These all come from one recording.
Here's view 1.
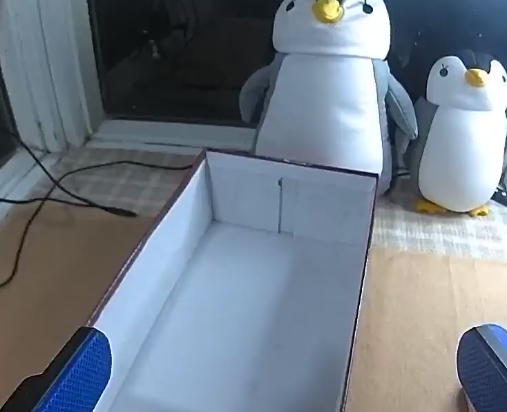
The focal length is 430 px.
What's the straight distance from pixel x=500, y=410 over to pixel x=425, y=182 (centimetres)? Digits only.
47.4
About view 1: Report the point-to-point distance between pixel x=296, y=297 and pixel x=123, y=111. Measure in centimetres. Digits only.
45.6
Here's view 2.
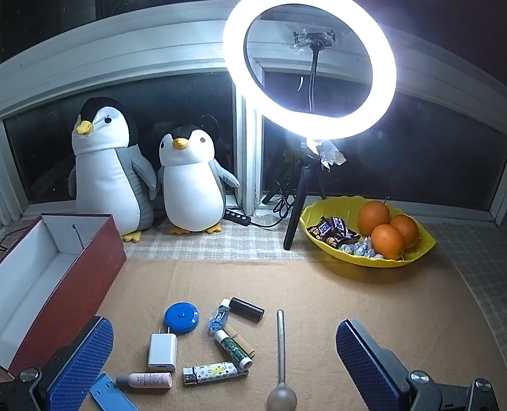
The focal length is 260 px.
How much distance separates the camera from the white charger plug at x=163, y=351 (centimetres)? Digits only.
28.4
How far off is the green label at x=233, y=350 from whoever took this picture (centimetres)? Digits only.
29.5
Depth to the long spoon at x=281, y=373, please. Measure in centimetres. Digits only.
28.6
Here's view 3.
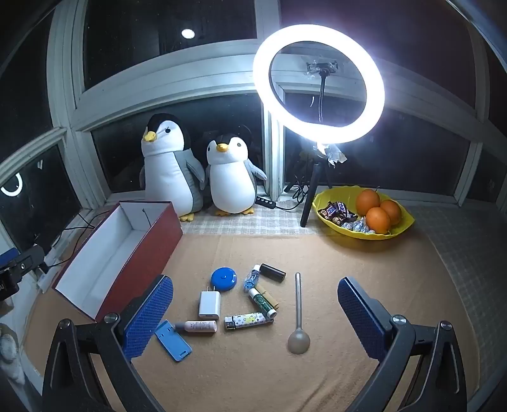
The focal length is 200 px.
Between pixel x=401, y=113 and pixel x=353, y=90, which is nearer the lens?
pixel x=353, y=90
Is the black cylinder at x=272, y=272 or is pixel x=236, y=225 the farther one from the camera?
pixel x=236, y=225
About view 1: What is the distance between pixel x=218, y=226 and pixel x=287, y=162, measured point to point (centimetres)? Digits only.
12.7
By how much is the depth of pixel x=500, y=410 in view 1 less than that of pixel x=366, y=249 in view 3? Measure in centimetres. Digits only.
33.9
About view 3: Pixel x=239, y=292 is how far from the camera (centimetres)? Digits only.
35.5
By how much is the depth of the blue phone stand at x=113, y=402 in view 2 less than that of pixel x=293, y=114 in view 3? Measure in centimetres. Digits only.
15.5
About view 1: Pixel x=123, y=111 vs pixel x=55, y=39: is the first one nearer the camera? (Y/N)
N
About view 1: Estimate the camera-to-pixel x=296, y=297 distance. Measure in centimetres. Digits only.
42.5
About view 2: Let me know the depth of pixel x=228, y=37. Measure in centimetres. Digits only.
34.8
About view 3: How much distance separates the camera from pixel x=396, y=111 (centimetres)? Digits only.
41.4
